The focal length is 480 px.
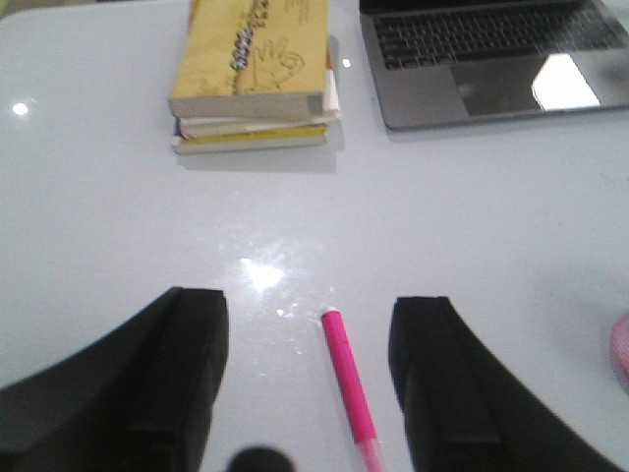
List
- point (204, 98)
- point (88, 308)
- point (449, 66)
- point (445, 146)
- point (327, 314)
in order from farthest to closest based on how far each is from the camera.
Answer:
1. point (449, 66)
2. point (445, 146)
3. point (204, 98)
4. point (88, 308)
5. point (327, 314)

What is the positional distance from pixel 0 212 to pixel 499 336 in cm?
45.1

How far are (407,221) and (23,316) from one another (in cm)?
32.8

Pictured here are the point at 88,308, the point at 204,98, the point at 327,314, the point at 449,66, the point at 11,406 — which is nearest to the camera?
the point at 11,406

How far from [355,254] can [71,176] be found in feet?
0.949

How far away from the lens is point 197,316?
0.104 m

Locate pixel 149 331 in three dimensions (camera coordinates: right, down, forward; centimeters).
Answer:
(-3.2, 2.2, 9.2)

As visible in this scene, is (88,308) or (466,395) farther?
(88,308)

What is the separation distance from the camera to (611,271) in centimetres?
39.5

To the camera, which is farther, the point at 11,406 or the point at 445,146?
the point at 445,146

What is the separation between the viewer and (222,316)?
0.108m

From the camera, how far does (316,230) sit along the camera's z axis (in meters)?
0.429

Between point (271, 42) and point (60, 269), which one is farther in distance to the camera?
point (271, 42)

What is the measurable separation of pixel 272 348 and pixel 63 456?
0.313 m

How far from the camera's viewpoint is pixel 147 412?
0.079m

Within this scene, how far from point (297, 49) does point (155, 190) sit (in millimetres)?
193

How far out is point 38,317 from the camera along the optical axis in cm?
39.0

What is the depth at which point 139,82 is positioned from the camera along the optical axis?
0.555 meters

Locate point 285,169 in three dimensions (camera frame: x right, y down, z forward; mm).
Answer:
(-29, -44, 471)

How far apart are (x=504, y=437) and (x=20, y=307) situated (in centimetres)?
42.3

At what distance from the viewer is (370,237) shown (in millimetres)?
423

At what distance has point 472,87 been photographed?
0.517m

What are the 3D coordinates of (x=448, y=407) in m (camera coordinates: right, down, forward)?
(0.021, 0.031, 0.078)
